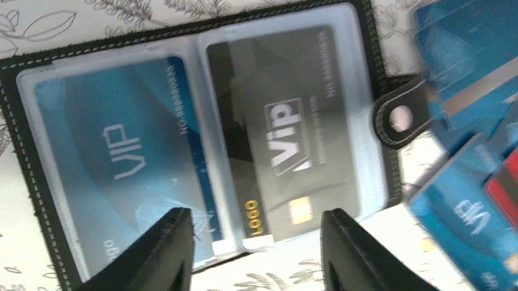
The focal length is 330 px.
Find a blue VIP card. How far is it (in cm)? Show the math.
Pixel: (116, 111)
Endpoints: (50, 184), (202, 152)
Apparent span = sqrt((202 - 50)**2 + (184 - 152)**2) = 155 px
True span ~ 6.1 cm
Distance = focal length * true span / apparent span = 330 * 6.1 / 155 = 13.0 cm
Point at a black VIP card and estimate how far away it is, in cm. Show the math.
Pixel: (274, 70)
Endpoints: (268, 34), (303, 232)
Apparent span = sqrt((303 - 268)**2 + (232 - 34)**2) = 201 px
True span ~ 8.6 cm
Distance = focal length * true span / apparent span = 330 * 8.6 / 201 = 14.1 cm
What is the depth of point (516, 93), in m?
0.172
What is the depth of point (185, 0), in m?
0.136
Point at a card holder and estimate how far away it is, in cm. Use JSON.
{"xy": [11, 69], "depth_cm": 12.5}
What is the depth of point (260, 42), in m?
0.132
